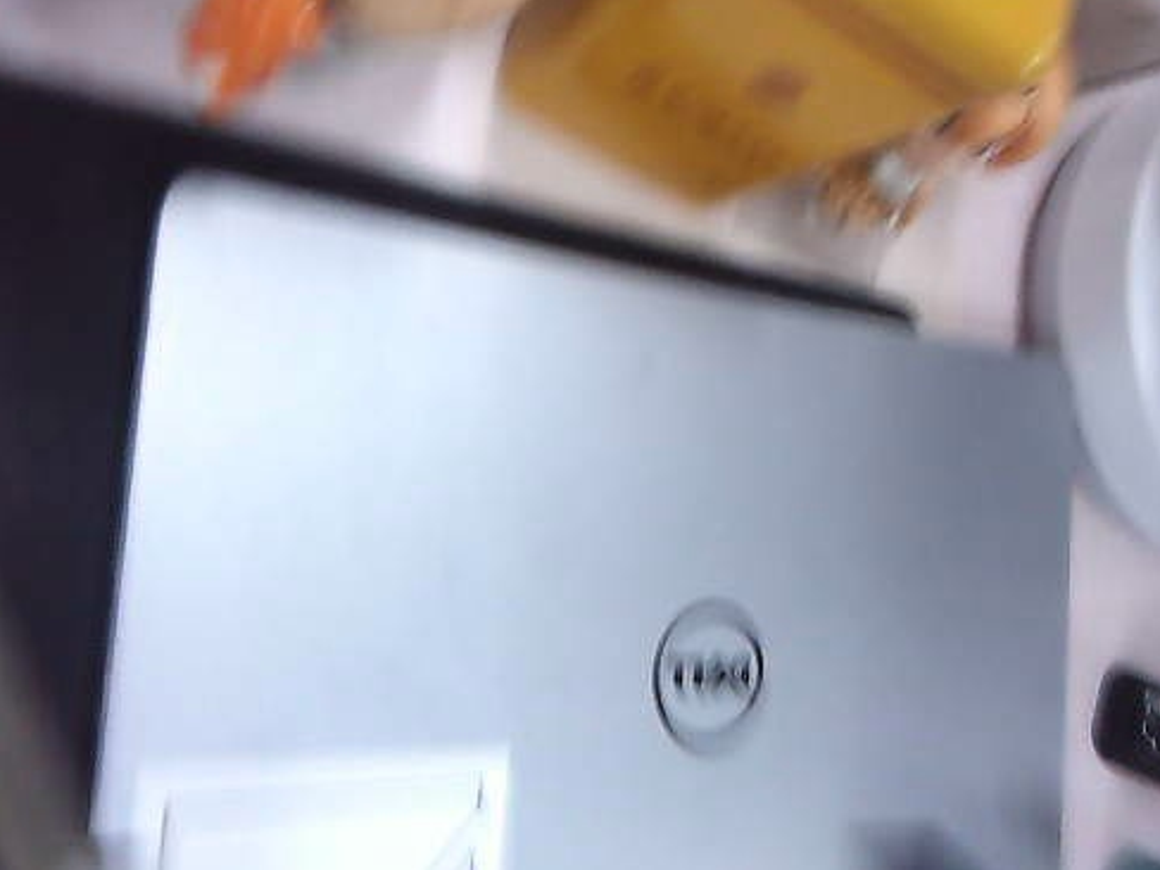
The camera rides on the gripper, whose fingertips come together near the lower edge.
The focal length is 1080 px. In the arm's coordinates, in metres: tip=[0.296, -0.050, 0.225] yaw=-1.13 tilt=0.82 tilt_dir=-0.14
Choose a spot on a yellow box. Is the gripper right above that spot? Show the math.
Yellow box: pixel (840, 1)
Going straight down, the gripper lands at: (187, 651)
Offset right in the image ≈ 0.103 m
Offset up in the image ≈ 0.139 m
Image right, in the arm's axes = (cos(yaw), sin(yaw)) = (cos(-1.13), sin(-1.13)) = (0.427, -0.904)
Image up, in the arm's axes = (-sin(yaw), cos(yaw)) = (0.904, 0.427)
Move = offset right * image right + offset up * image up = 0.103 * (0.427, -0.904) + 0.139 * (0.904, 0.427) = (0.170, -0.034) m
New position = tip + move = (0.296, -0.050) + (0.170, -0.034) = (0.466, -0.084) m
Distance to move = sqrt(0.170^2 + (-0.034)^2) = 0.173 m
Lined up (within 0.02 m)? 0.173 >= 0.02, so no
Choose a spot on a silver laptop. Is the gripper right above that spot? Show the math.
Silver laptop: pixel (555, 595)
Going straight down, the gripper lands at: (187, 651)
Offset right in the image ≈ 0.095 m
Offset up in the image ≈ 0.012 m
Image right, in the arm's axes = (cos(yaw), sin(yaw)) = (cos(-1.13), sin(-1.13)) = (0.427, -0.904)
Image up, in the arm's axes = (-sin(yaw), cos(yaw)) = (0.904, 0.427)
Move = offset right * image right + offset up * image up = 0.095 * (0.427, -0.904) + 0.012 * (0.904, 0.427) = (0.051, -0.081) m
New position = tip + move = (0.296, -0.050) + (0.051, -0.081) = (0.347, -0.131) m
Distance to move = sqrt(0.051^2 + (-0.081)^2) = 0.096 m
Lined up (within 0.02 m)? 0.096 >= 0.02, so no
